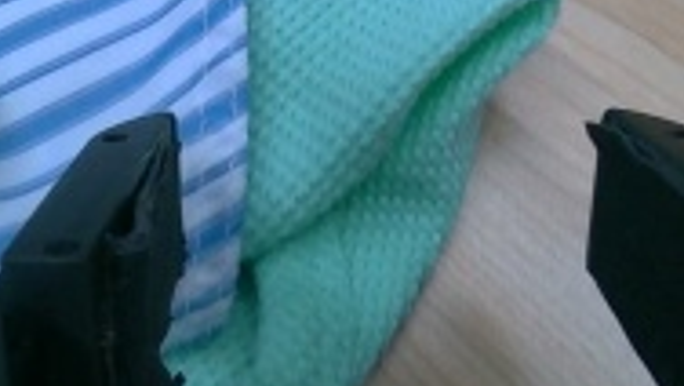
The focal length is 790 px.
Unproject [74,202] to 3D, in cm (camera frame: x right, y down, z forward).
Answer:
(-2.5, 0.1, 7.4)

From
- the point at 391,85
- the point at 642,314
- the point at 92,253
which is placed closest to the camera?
the point at 92,253

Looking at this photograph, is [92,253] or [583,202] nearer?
[92,253]

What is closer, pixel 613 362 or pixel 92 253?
pixel 92 253

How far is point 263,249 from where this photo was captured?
0.124 metres

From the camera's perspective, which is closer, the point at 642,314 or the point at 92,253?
the point at 92,253

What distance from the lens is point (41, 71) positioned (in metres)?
0.125

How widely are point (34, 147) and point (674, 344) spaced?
3.28 inches

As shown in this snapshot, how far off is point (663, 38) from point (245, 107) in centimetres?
8.4

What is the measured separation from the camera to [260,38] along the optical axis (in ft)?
0.417

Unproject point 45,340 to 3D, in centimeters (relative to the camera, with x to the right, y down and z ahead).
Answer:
(-2.5, 1.2, 6.7)

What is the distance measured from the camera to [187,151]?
0.397 ft

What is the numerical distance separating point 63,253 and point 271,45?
6.7 cm

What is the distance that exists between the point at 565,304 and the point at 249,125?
5.9cm

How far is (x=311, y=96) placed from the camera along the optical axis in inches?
4.81

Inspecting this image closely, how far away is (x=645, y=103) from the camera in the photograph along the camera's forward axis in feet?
0.481

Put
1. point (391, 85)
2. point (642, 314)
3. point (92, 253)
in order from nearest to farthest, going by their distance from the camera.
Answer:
point (92, 253) < point (642, 314) < point (391, 85)

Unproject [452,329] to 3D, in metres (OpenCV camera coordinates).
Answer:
(0.018, 0.021, 0.129)

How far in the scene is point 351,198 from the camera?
13.1cm

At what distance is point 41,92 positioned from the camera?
0.121 meters

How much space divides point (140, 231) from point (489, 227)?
75 millimetres

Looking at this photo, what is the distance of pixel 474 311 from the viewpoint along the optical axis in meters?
0.131
